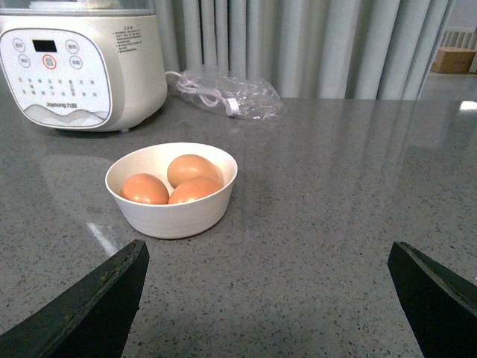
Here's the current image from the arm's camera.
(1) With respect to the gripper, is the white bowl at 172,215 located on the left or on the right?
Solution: Left.
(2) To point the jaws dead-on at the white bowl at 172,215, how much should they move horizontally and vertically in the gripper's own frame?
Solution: 2.4 inches left / 2.7 inches down.
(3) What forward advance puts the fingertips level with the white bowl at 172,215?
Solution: 4.4 inches.
